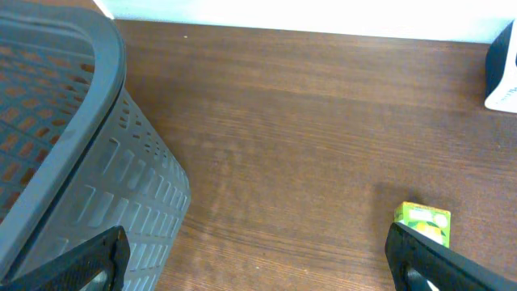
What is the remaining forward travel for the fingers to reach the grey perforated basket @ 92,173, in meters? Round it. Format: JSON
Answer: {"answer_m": 0.08}
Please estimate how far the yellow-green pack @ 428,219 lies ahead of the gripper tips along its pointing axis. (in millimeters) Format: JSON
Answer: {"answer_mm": 176}
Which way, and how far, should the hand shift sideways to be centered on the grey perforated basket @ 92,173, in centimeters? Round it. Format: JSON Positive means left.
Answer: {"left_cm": 11}
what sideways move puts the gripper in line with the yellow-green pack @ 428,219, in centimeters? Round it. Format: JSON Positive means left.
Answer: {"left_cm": -21}
